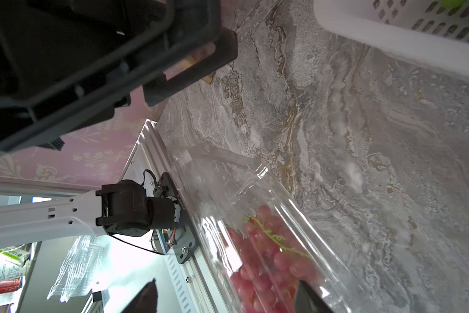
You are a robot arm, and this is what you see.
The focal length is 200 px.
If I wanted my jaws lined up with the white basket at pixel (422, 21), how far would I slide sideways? The lateral move that lines the hand up with the white basket is 201 mm to the right.
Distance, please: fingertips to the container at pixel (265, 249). The distance separating the container at pixel (265, 249) from the fingertips is 161 mm.
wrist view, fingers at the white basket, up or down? In the gripper's camera frame, the direction toward the white basket is up.
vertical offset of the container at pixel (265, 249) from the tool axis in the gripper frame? In gripper coordinates, the vertical correction needed to align with the container at pixel (265, 249) is 94 mm down.
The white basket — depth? The distance between the lens and the white basket is 206 mm.
